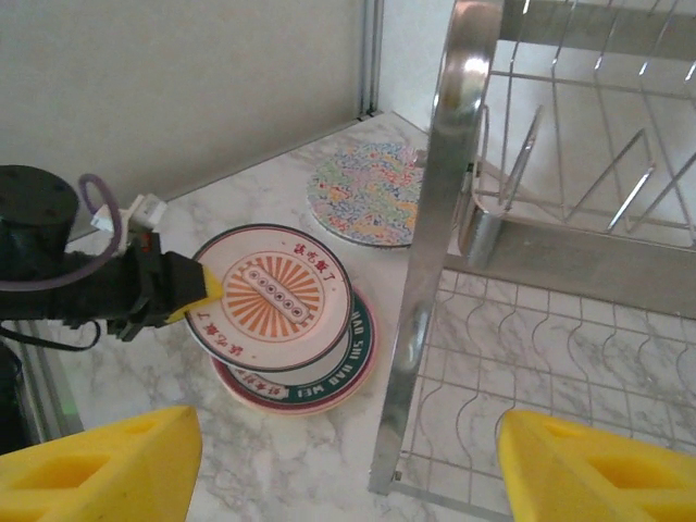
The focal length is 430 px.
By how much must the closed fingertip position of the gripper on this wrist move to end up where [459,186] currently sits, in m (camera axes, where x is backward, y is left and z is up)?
(-0.111, -0.053, 0.073)

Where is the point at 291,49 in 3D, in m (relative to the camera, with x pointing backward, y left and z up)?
(-0.764, 0.100, 0.386)

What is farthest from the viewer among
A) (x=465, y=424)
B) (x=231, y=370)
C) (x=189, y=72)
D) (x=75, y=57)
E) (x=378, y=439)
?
(x=189, y=72)

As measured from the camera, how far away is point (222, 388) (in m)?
0.495

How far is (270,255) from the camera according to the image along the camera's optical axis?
49.2 centimetres

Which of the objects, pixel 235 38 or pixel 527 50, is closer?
pixel 527 50

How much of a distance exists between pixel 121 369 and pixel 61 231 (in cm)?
27.3

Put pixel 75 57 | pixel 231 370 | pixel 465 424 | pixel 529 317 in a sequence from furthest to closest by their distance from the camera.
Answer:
pixel 75 57
pixel 529 317
pixel 231 370
pixel 465 424

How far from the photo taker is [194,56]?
0.663m

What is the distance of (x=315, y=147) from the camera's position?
2.660 ft

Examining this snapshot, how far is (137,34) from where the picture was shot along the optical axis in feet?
1.953

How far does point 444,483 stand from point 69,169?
67.3cm

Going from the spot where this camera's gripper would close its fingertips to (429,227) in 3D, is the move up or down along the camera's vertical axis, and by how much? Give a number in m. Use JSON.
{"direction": "up", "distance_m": 0.056}

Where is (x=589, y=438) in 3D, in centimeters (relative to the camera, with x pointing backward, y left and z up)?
(-7.4, -4.3, -3.1)

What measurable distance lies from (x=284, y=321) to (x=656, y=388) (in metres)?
0.430

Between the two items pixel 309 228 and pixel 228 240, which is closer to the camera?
pixel 228 240

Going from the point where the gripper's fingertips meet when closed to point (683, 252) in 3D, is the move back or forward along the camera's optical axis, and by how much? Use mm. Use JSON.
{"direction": "forward", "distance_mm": 54}

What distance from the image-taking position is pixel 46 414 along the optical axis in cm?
47.4

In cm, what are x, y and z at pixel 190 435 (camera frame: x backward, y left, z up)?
(-8.9, 3.3, -3.6)

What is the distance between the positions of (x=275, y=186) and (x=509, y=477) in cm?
69.0

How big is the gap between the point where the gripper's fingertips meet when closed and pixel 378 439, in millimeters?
273

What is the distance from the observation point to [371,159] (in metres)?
0.754

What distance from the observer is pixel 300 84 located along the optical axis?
2.695ft

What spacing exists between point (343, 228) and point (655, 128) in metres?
0.411

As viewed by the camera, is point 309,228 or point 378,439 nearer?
point 378,439

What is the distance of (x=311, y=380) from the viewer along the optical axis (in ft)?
1.569

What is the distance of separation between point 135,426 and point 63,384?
523mm
